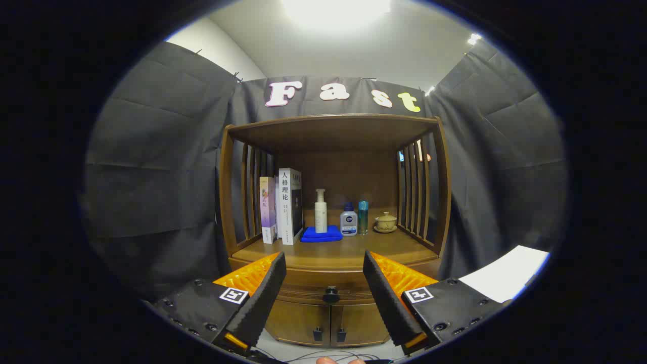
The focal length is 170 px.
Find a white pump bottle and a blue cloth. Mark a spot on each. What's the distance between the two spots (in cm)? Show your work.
White pump bottle: at (320, 205), depth ≈ 58.6 cm
Blue cloth: at (331, 235), depth ≈ 52.8 cm
Difference across the image ≈ 11.7 cm
Depth difference = 58.6 − 52.8 = 5.8 cm
Straight-line distance = √(difference across the image² + depth difference²) = √(11.7² + 5.8²) = 13.1 cm
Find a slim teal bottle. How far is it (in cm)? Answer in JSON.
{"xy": [362, 211], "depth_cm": 57.6}
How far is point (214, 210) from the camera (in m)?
0.78
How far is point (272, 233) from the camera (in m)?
0.49
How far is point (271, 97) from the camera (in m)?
0.99
